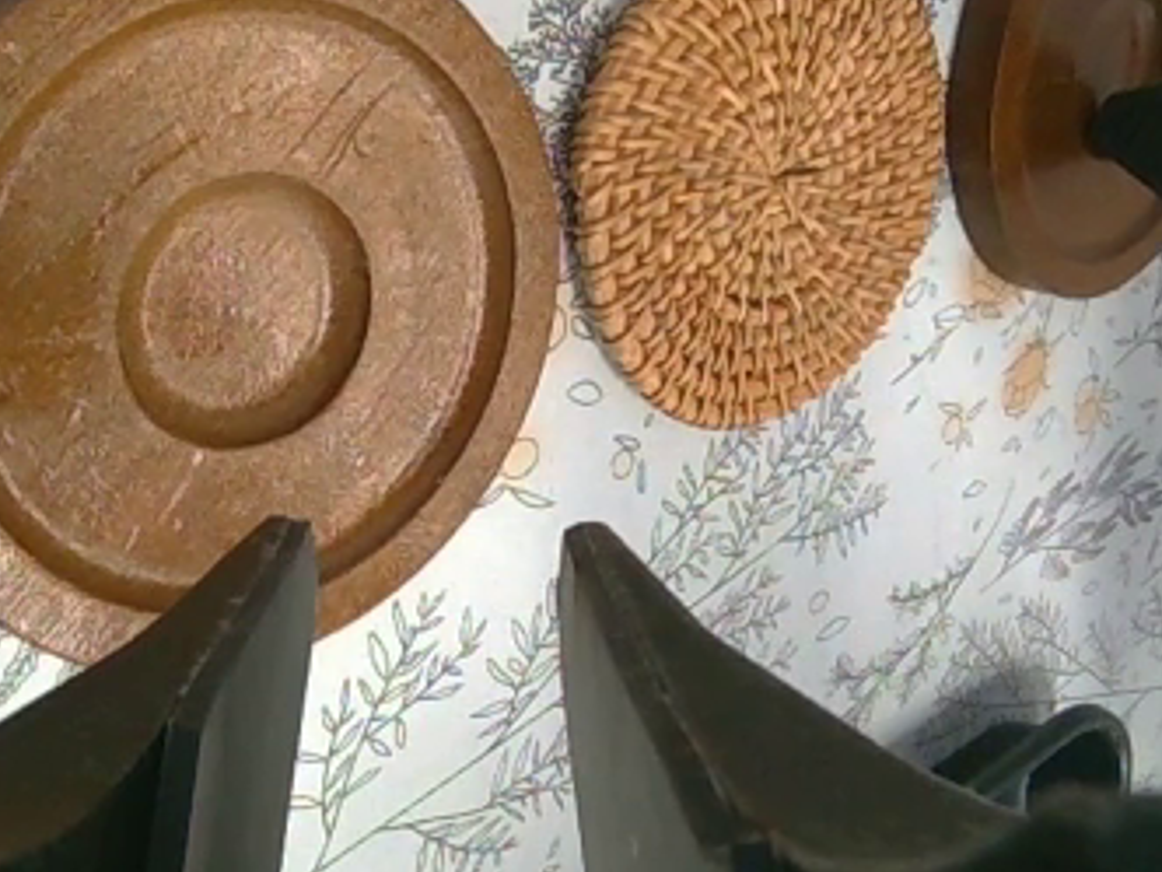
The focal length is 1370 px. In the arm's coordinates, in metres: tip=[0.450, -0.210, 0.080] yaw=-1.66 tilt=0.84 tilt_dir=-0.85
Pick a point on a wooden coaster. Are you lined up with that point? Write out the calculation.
Wooden coaster: pixel (201, 285)
Going straight down, the gripper lands at: (182, 403)
Error right in the picture ~ 0.005 m
Error up in the picture ~ 0.016 m
Picture right, in the arm's axes = (cos(yaw), sin(yaw)) = (cos(-1.66), sin(-1.66)) = (-0.089, -0.996)
Picture up, in the arm's axes = (-sin(yaw), cos(yaw)) = (0.996, -0.089)
Move = error right * picture right + error up * picture up = 0.005 * (-0.089, -0.996) + 0.016 * (0.996, -0.089) = (0.015, -0.006) m
New position = tip + move = (0.450, -0.210) + (0.015, -0.006) = (0.465, -0.216) m
Distance to move = sqrt(0.015**2 + (-0.006)**2) = 0.016 m
Lined up (within 0.02 m)? 0.016 < 0.02, so yes
